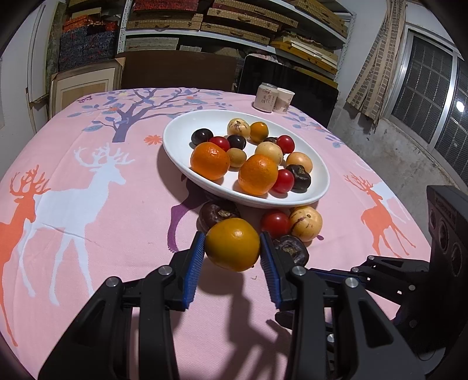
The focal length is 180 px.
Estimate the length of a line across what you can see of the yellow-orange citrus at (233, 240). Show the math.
True span ≈ 3.5 cm
Opposite edges: (225, 268), (241, 218)
Span in the image = √((241 - 225)² + (268 - 218)²) = 52 px
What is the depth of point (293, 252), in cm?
15.1
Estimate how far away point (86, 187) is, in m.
0.164
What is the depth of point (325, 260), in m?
0.174
